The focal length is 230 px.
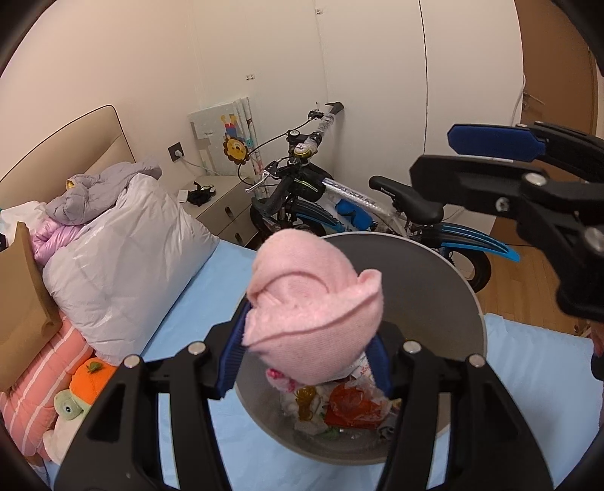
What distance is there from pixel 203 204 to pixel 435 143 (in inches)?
40.98

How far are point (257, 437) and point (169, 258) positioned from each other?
1.510 feet

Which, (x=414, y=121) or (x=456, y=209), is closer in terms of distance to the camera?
(x=414, y=121)

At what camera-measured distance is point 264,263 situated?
9.5 centimetres

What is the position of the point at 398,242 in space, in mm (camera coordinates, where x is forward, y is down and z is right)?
(237, -3, 103)

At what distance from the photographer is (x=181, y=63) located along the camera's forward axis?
863 millimetres

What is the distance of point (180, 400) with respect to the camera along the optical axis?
0.165 feet

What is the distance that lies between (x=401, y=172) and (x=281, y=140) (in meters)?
0.592

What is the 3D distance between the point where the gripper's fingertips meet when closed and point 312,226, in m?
0.984

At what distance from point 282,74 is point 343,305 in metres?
1.064

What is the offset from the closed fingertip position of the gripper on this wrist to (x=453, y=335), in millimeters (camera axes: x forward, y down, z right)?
(58, 57, 153)

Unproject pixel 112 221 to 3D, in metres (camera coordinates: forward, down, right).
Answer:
(0.394, -0.054, -0.438)

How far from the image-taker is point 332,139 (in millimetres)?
910

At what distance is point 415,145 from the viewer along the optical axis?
781mm

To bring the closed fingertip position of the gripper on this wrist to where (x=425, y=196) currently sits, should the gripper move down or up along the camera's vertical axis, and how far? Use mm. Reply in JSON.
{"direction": "up", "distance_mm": 54}

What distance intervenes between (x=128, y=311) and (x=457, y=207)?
120.1 cm

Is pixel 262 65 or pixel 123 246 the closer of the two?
pixel 123 246

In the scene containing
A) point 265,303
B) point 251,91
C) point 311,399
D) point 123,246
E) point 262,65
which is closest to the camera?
point 265,303

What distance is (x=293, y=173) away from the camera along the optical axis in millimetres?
585

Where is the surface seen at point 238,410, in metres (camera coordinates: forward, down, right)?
(0.346, 0.313, -0.124)

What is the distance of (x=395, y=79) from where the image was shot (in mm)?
636

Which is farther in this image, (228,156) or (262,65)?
(228,156)

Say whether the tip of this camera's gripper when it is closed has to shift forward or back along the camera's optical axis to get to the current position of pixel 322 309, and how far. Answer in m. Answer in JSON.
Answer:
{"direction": "back", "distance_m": 0.055}

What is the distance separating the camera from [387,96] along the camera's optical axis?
69.5 cm

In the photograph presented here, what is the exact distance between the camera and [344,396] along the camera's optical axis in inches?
11.88

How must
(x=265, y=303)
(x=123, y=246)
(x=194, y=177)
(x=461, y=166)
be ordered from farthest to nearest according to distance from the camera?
(x=194, y=177), (x=123, y=246), (x=265, y=303), (x=461, y=166)

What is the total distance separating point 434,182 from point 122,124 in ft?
4.098
